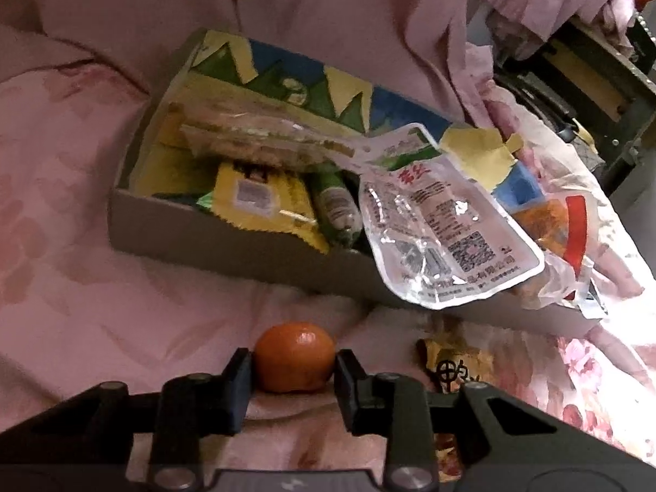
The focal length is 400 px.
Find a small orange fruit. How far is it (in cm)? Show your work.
Pixel: (295, 355)
Edge pixels: (294, 322), (294, 391)
Size in the image = 391 - 322 = 69 px
Physical size: about 2.5 cm
Distance = focal length * physical size / size in the image = 400 * 2.5 / 69 = 14.5 cm
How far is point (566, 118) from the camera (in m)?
0.55
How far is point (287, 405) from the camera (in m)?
0.16
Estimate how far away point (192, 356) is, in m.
0.16
